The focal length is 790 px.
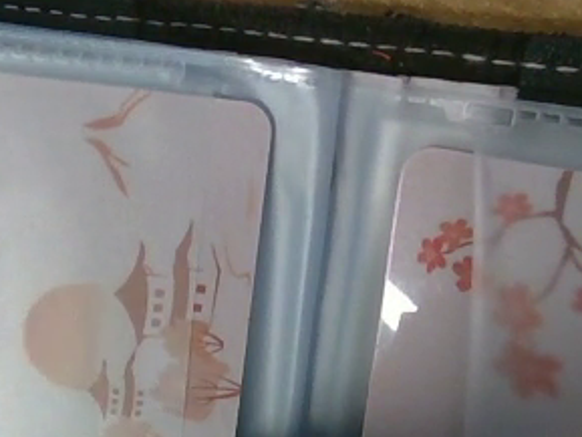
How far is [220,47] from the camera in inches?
3.44

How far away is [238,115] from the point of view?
8.2 centimetres

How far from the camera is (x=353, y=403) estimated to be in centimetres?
8.5

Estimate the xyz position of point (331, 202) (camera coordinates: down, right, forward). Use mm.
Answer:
(-2, 4, 83)

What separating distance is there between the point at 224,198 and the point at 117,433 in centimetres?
3.1

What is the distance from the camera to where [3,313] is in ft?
0.289

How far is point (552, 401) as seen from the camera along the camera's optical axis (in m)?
0.076

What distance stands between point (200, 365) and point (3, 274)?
0.080 ft

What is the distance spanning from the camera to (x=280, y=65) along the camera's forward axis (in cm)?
8.2

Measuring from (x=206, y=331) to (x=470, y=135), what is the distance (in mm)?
35

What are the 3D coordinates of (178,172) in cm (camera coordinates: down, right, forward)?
(-0.5, -1.2, 8.3)

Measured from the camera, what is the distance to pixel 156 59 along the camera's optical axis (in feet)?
0.271

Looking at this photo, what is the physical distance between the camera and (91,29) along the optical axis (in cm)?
9.1

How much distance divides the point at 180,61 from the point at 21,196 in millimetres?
23

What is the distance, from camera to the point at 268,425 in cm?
8.9

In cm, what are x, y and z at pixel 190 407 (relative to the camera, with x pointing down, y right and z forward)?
(2.2, -1.2, 8.9)
